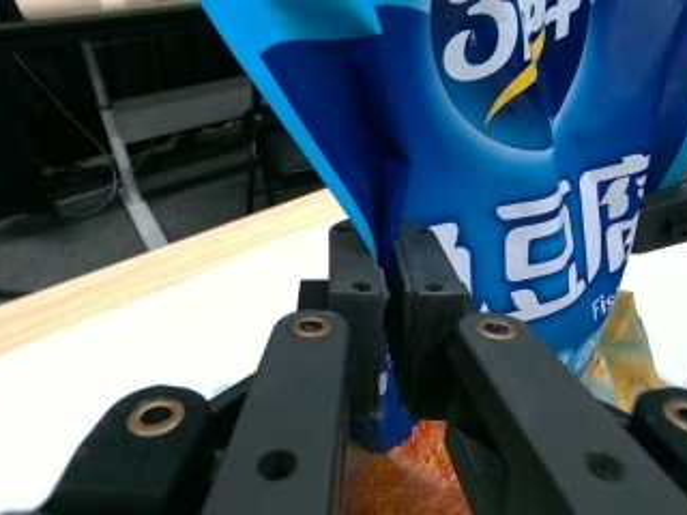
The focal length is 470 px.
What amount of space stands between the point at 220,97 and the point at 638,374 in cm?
165.7

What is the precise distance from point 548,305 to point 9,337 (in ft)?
1.461

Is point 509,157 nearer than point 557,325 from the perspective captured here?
Yes

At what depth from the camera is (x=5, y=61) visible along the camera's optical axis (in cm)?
146.1

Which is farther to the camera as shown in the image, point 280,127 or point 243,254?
point 280,127

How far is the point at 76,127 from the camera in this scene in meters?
1.739

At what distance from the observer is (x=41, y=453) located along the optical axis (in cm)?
30.6

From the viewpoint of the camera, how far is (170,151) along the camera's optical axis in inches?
82.74

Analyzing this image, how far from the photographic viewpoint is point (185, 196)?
1.800 m

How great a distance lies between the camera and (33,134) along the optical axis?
5.653ft

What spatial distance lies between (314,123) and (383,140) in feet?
0.056

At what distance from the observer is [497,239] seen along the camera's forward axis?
137mm

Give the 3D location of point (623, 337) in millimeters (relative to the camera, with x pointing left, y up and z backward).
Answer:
(-161, -46, -264)

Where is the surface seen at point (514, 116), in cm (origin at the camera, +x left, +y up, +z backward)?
(-4.3, 3.6, -11.7)

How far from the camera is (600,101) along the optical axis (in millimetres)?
130

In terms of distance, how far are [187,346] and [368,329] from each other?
0.327 metres

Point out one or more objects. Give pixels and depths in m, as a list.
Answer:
- blue snack bag (494,162): 0.123 m
